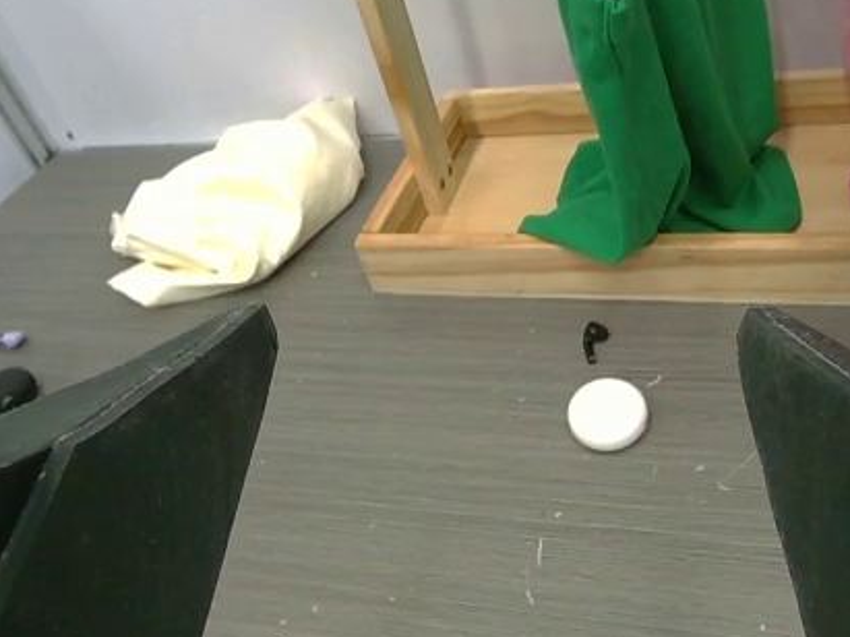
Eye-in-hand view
- How wide does the white round disc measure?
- 2.0 inches
- Measure the straight-line distance from the small black earbud at [590, 338] to the white round disc at [606, 416].
- 3.1 inches
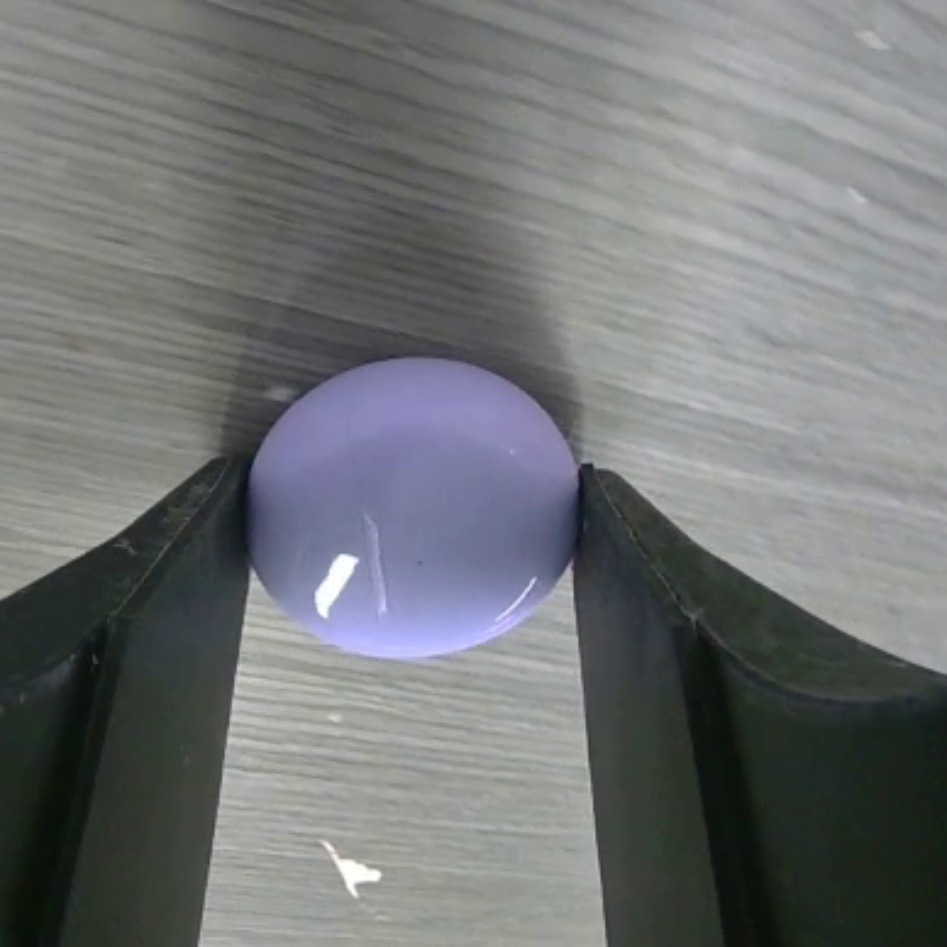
- How wide does the glossy lavender round charging case measure?
- 1.8 inches
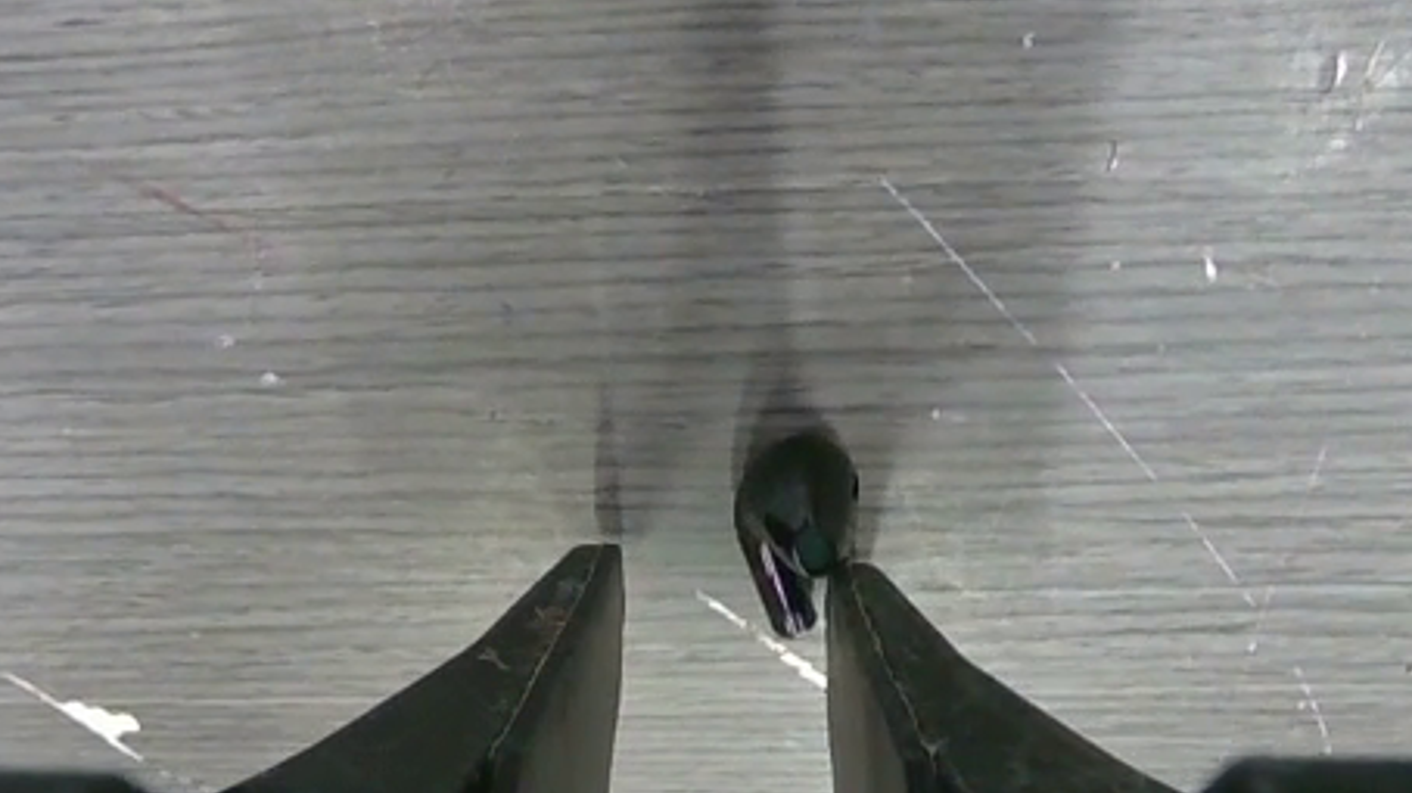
- How wide does the earbud measure?
- 0.5 inches
